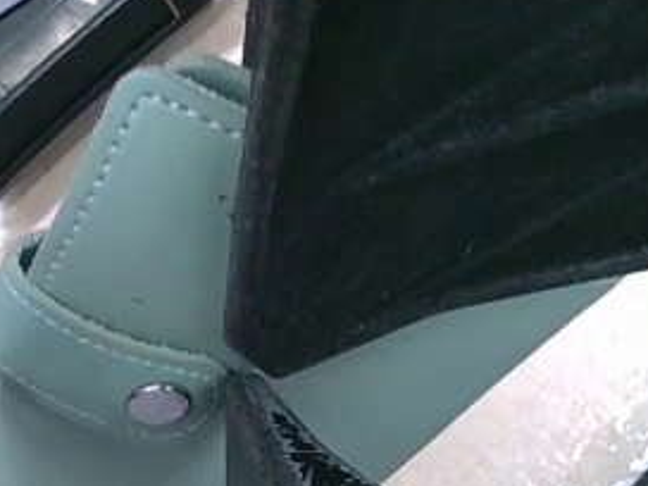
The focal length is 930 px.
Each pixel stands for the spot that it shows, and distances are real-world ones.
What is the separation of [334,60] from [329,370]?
62 millimetres

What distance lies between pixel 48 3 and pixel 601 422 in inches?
10.65

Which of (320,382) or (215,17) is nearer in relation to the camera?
(320,382)

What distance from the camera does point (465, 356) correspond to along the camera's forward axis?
0.145 meters

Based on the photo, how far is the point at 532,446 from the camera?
36.9cm

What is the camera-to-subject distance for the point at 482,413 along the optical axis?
1.208 feet

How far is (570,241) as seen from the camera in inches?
4.43

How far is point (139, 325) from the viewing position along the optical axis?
0.438 ft

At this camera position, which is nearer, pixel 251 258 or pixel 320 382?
pixel 251 258

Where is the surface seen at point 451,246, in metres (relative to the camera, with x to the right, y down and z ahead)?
(0.015, 0.000, 0.117)

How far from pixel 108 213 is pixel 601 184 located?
59 millimetres

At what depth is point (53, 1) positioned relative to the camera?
0.362m

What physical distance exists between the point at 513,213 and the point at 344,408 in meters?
0.051

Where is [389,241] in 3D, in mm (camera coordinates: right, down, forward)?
(8, 0, 116)

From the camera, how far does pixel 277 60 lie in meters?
0.090

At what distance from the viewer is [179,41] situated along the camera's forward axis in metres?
0.367

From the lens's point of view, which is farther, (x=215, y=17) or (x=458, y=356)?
(x=215, y=17)

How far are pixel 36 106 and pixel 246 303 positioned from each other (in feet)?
0.749

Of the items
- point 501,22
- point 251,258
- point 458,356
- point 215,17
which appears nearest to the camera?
point 501,22

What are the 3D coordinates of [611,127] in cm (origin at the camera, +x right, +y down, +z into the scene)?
(3.0, -1.2, 10.4)

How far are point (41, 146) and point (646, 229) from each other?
26.2 centimetres

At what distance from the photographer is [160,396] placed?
0.141m

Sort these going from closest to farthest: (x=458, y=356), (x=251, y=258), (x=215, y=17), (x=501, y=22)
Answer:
(x=501, y=22) → (x=251, y=258) → (x=458, y=356) → (x=215, y=17)
